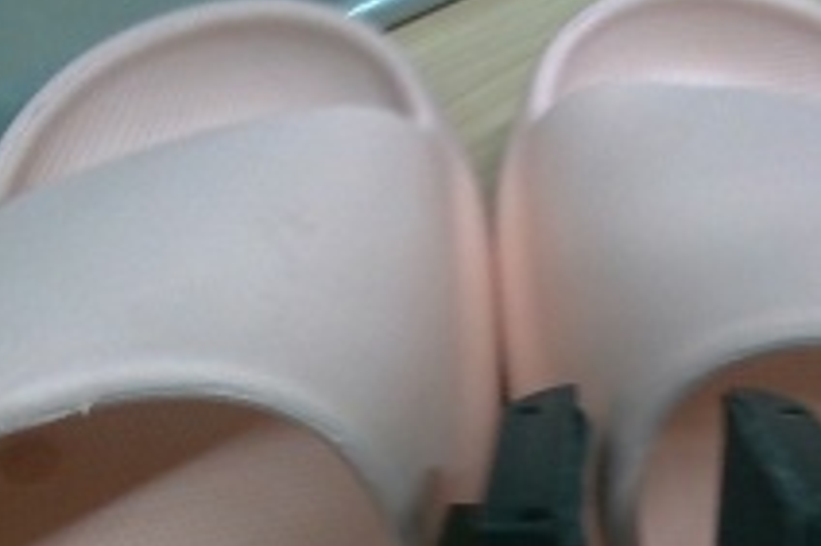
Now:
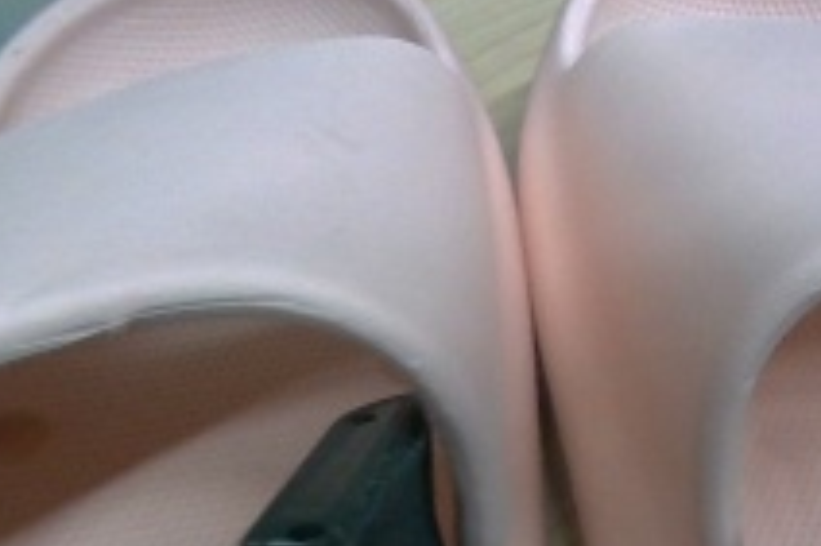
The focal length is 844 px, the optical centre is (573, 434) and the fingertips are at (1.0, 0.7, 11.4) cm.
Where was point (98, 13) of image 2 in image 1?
[111, 71]
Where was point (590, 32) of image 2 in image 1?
[561, 87]
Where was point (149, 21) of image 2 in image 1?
[156, 77]
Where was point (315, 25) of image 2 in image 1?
[304, 83]
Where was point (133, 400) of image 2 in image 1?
[132, 432]
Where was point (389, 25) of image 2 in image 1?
[371, 81]
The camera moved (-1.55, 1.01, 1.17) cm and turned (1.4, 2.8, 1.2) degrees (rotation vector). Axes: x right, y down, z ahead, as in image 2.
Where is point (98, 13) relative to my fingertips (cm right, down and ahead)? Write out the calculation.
In image 1: (111, 71)
Lens distortion: small
Corrected for the turn = (111, 71) rotated by (-1.4, -2.8, -1.2) degrees = (53, 96)
Shift in y = 96 - 13 = 83 px
Pixels from centre = 96 - 434 = -338 px
Depth = (focal length * move down - pixels from centre * move ahead) / shift = (844 * 1.01 - (-338) * 1.17) / 83 = (852.44 - (-395.46)) / 83 = 1247.9 / 83 = 15.0 cm
Right of the camera = (x - centre x) * depth / focal length = (98 - 573) * 15.0 / 844 = -8.4 cm
Down from the camera = (y - centre y) * depth / focal length = (13 - 434) * 15.0 / 844 = -7.5 cm
From the fingertips = (right, down, depth) - fingertips = (-8.4, -7.5, 15.0) - (1.0, 0.7, 11.4) = (-9.4, -8.2, 3.6) cm
Would the fingertips close on that exact spot? no
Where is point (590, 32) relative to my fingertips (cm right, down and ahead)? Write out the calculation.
In image 1: (561, 87)
Lens distortion: small
Corrected for the turn = (561, 87) rotated by (-1.4, -2.8, -1.2) degrees = (513, 111)
Shift in y = 111 - 32 = 79 px
Pixels from centre = 111 - 434 = -323 px
Depth = (focal length * move down - pixels from centre * move ahead) / shift = (844 * 1.01 - (-323) * 1.17) / 79 = (852.44 - (-377.91)) / 79 = 1230.35 / 79 = 15.6 cm
Right of the camera = (x - centre x) * depth / focal length = (590 - 573) * 15.6 / 844 = 0.3 cm
Down from the camera = (y - centre y) * depth / focal length = (32 - 434) * 15.6 / 844 = -7.4 cm
From the fingertips = (right, down, depth) - fingertips = (0.3, -7.4, 15.6) - (1.0, 0.7, 11.4) = (-0.7, -8.1, 4.2) cm
Would the fingertips close on that exact spot? no
